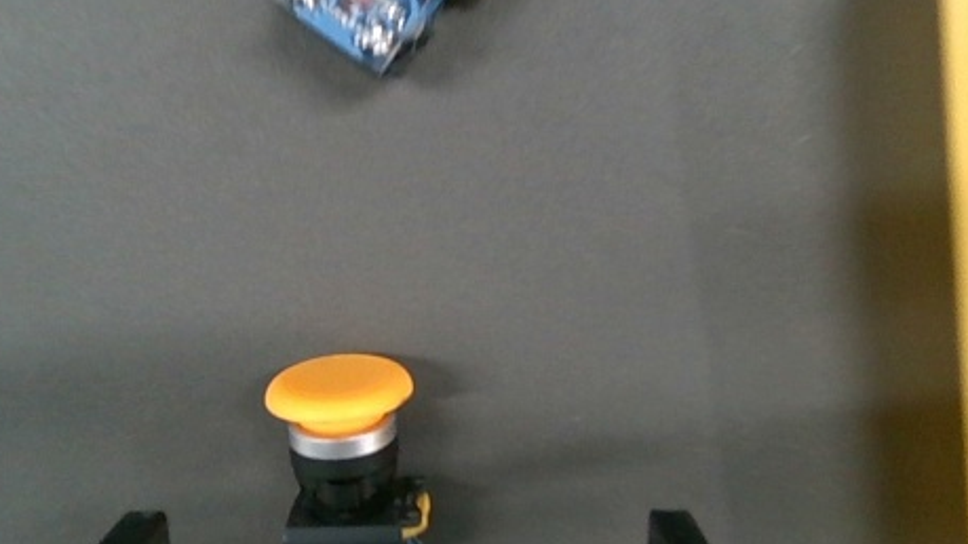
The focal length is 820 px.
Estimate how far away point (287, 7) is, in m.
0.20
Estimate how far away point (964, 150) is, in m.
0.19
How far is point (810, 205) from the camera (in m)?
0.23
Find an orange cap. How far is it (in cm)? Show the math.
Location: (336, 395)
Opposite edges: (266, 396), (408, 396)
Apparent size = 408 − 266 = 142 px
Real size ≈ 3.8 cm
Depth = focal length × real size / apparent size = 820 × 3.8 / 142 = 21.9 cm
